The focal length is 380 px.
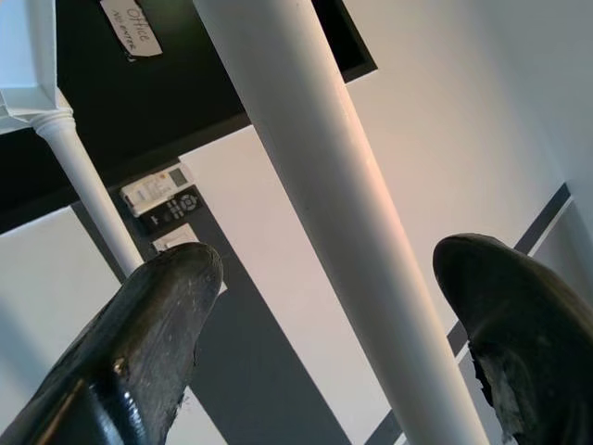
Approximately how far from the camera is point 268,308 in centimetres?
83.5

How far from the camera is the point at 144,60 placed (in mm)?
833

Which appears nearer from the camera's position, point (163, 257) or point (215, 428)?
point (163, 257)

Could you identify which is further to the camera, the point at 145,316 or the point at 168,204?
the point at 168,204

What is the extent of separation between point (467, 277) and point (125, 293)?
74mm

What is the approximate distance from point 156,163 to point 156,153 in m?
0.02

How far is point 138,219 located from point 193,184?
135 millimetres

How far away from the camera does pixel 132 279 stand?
7.1cm

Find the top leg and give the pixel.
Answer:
(315, 185)

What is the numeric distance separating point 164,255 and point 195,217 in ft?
2.46

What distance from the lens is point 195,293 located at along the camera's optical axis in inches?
3.17

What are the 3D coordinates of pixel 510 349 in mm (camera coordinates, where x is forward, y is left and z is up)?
(70, -40, -25)

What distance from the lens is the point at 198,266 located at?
0.270 feet

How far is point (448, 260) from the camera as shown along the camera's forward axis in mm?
95

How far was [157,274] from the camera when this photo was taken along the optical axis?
0.240 ft

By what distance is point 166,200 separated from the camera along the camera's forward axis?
0.78 metres

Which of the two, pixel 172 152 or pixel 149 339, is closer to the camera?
pixel 149 339

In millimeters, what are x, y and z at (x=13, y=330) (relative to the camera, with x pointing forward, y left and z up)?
(593, 452, -183)
